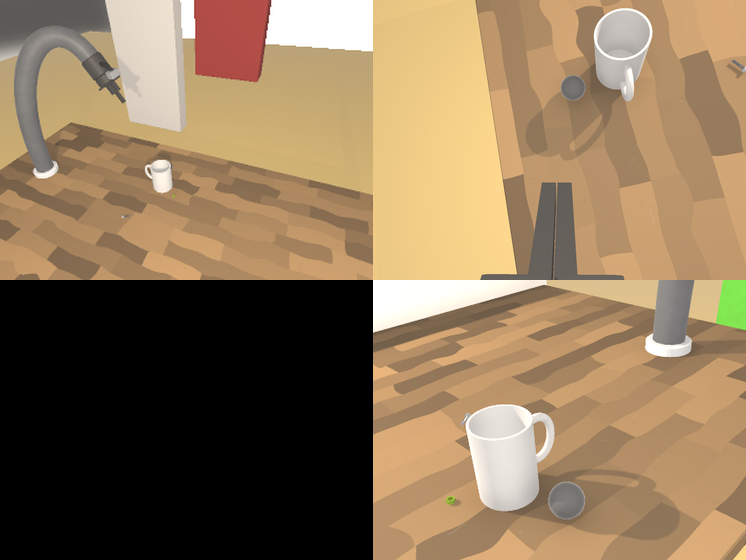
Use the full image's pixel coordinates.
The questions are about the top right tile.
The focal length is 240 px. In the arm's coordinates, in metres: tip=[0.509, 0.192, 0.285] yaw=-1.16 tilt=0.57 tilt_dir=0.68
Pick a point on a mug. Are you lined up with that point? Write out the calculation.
Mug: at (621, 42)
Spot straight below the gripper: (590, 183)
Offset right in the picture: about 0.054 m
Offset up in the picture: about 0.217 m
Picture right, in the arm's axes = (cos(yaw), sin(yaw)) = (cos(-1.16), sin(-1.16)) = (0.399, -0.917)
Picture up, in the arm's axes = (-sin(yaw), cos(yaw)) = (0.917, 0.399)
Move = offset right * picture right + offset up * picture up = 0.054 * (0.399, -0.917) + 0.217 * (0.917, 0.399) = (0.221, 0.037) m
Target = tip + move = (0.509, 0.192) + (0.221, 0.037) = (0.730, 0.229) m
Length of the move = sqrt(0.221^2 + 0.037^2) = 0.224 m
Lined up (within 0.02 m)? 0.224 >= 0.02, so no
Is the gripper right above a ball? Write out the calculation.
Ball: at (573, 87)
Spot straight below the gripper: (590, 183)
Offset right in the picture: about -0.022 m
Offset up in the picture: about 0.143 m
Picture right, in the arm's axes = (cos(yaw), sin(yaw)) = (cos(-1.16), sin(-1.16)) = (0.399, -0.917)
Picture up, in the arm's axes = (-sin(yaw), cos(yaw)) = (0.917, 0.399)
Move = offset right * picture right + offset up * picture up = -0.022 * (0.399, -0.917) + 0.143 * (0.917, 0.399) = (0.122, 0.077) m
Target = tip + move = (0.509, 0.192) + (0.122, 0.077) = (0.631, 0.269) m
Length of the move = sqrt(0.122^2 + 0.077^2) = 0.144 m
Lined up (within 0.02 m)? 0.144 >= 0.02, so no
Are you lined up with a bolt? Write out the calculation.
Bolt: at (740, 66)
Spot straight below the gripper: (590, 183)
Offset right in the picture: about 0.225 m
Offset up in the picture: about 0.173 m
Picture right, in the arm's axes = (cos(yaw), sin(yaw)) = (cos(-1.16), sin(-1.16)) = (0.399, -0.917)
Picture up, in the arm's axes = (-sin(yaw), cos(yaw)) = (0.917, 0.399)
Move = offset right * picture right + offset up * picture up = 0.225 * (0.399, -0.917) + 0.173 * (0.917, 0.399) = (0.248, -0.137) m
Target = tip + move = (0.509, 0.192) + (0.248, -0.137) = (0.757, 0.055) m
Length of the move = sqrt(0.248^2 + (-0.137)^2) = 0.283 m
Lined up (within 0.02 m)? 0.283 >= 0.02, so no
